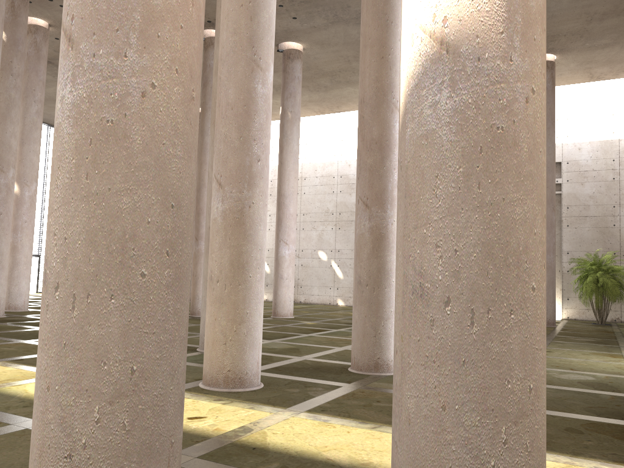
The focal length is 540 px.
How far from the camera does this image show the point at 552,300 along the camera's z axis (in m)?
20.4

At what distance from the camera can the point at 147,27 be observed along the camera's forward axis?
2876 millimetres

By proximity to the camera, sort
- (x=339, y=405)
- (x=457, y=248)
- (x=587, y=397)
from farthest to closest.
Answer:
(x=587, y=397) > (x=339, y=405) > (x=457, y=248)

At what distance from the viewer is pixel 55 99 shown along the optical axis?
28.8 m

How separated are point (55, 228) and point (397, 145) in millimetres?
7033

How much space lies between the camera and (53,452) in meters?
2.68

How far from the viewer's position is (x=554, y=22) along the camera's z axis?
18487 millimetres

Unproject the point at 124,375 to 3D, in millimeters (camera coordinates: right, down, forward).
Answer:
(-948, 712, 2726)

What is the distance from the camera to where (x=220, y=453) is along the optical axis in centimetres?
463

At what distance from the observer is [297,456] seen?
4.63m

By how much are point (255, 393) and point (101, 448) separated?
4510 mm

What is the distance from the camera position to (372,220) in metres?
8.97

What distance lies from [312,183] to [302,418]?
85.8 ft

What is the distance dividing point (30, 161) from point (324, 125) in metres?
16.7

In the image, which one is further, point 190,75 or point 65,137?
point 190,75

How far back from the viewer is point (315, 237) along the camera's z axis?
1225 inches

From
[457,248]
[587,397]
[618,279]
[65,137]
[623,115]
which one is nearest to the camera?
[457,248]

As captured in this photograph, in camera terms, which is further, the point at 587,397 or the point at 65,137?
the point at 587,397

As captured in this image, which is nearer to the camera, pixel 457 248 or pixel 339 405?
pixel 457 248

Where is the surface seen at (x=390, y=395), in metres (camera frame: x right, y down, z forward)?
(1.04, 2.15, 7.19)

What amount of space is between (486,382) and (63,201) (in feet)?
7.58

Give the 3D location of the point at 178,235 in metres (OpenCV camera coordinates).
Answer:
(-0.74, 0.01, 2.98)

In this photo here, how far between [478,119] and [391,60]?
6.93m
